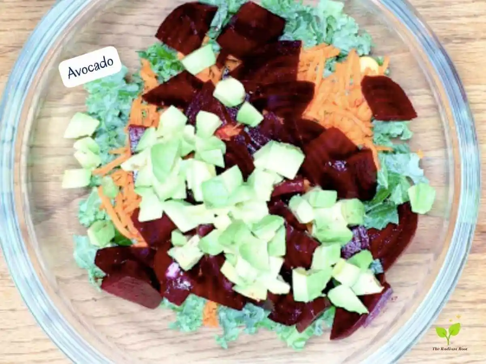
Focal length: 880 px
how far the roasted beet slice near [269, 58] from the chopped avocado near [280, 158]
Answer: 6 cm.
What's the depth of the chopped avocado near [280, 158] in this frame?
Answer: 47 cm.
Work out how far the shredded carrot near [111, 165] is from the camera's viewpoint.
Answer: 48 cm.
